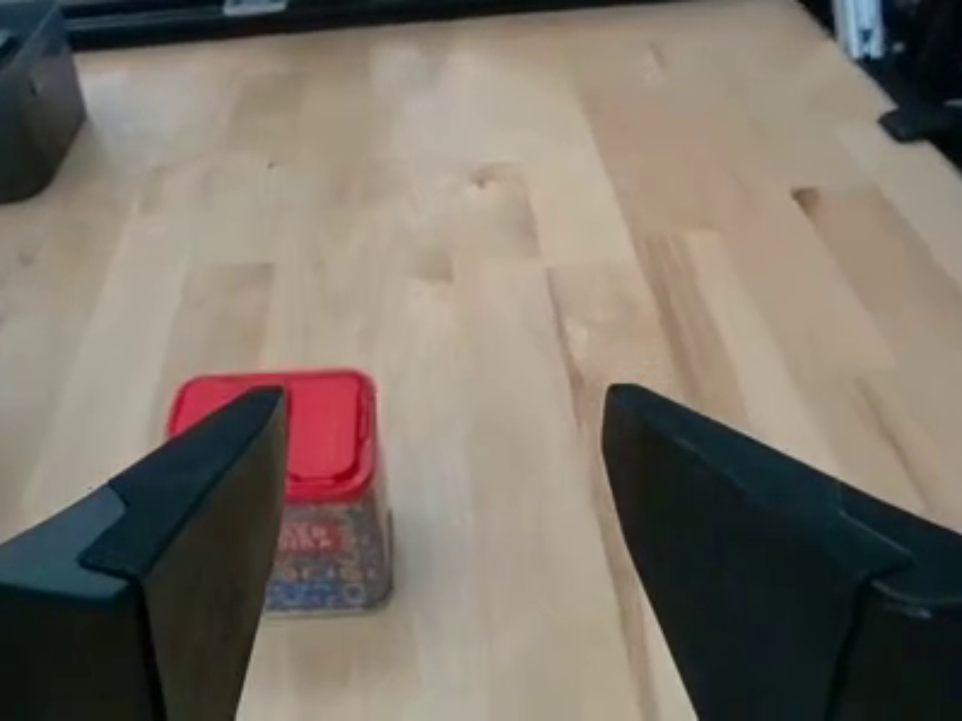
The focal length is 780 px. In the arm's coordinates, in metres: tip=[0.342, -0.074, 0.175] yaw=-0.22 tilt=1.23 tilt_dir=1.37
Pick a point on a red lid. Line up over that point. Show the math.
Red lid: at (331, 435)
Spot straight below the gripper: below the picture
Offset right in the picture ≈ -0.028 m
Offset up in the picture ≈ 0.081 m
Picture right, in the arm's axes = (cos(yaw), sin(yaw)) = (cos(-0.22), sin(-0.22)) = (0.976, -0.218)
Picture up, in the arm's axes = (-sin(yaw), cos(yaw)) = (0.218, 0.976)
Move = offset right · picture right + offset up · picture up = -0.028 · (0.976, -0.218) + 0.081 · (0.218, 0.976) = (-0.010, 0.085) m
Target = tip + move = (0.342, -0.074) + (-0.010, 0.085) = (0.332, 0.011) m
Distance to move = √((-0.010)² + 0.085²) = 0.086 m
Lined up already (within 0.02 m)? 0.086 ≥ 0.02, so no
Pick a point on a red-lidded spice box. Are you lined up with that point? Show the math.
Red-lidded spice box: at (331, 577)
Spot straight below the gripper: below the picture
Offset right in the picture ≈ -0.034 m
Offset up in the picture ≈ 0.068 m
Picture right, in the arm's axes = (cos(yaw), sin(yaw)) = (cos(-0.22), sin(-0.22)) = (0.976, -0.218)
Picture up, in the arm's axes = (-sin(yaw), cos(yaw)) = (0.218, 0.976)
Move = offset right · picture right + offset up · picture up = -0.034 · (0.976, -0.218) + 0.068 · (0.218, 0.976) = (-0.018, 0.074) m
Target = tip + move = (0.342, -0.074) + (-0.018, 0.074) = (0.324, 0.000) m
Distance to move = √((-0.018)² + 0.074²) = 0.076 m
Lined up (within 0.02 m)? 0.076 ≥ 0.02, so no
